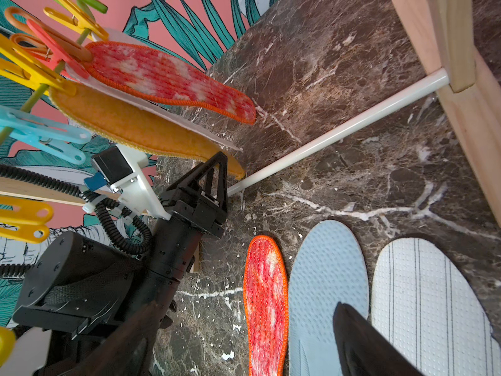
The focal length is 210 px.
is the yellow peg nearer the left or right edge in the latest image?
Left
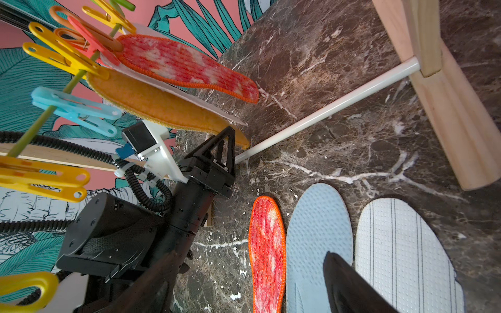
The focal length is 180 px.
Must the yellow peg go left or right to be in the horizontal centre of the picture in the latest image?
Right
